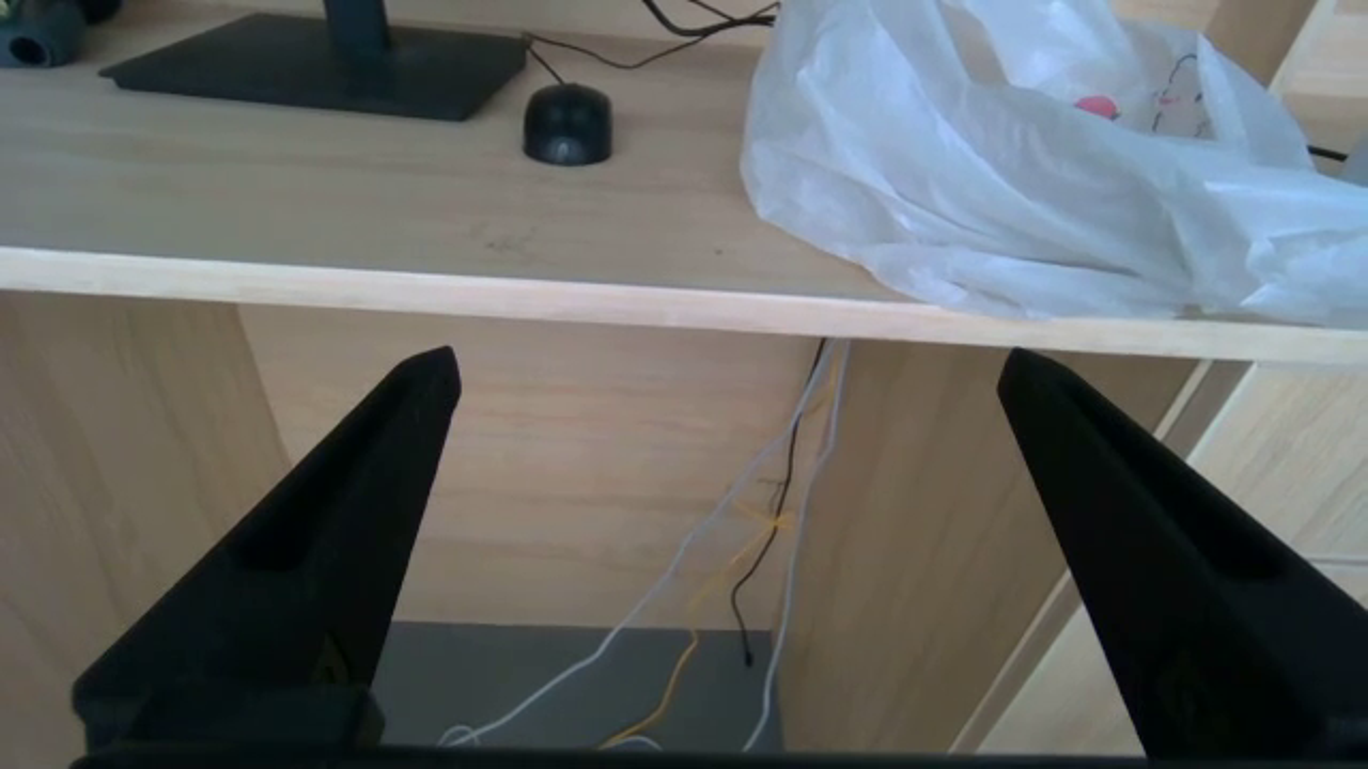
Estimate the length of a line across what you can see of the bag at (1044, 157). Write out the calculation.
Actual size ≈ 28.3 cm
Opposite edges: (745, 149), (1311, 165)
Size in pixels = √((1311 − 745)² + (165 − 149)²) = 566 px
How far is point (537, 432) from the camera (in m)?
0.925
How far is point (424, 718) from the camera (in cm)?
103.1
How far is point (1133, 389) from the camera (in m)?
0.384
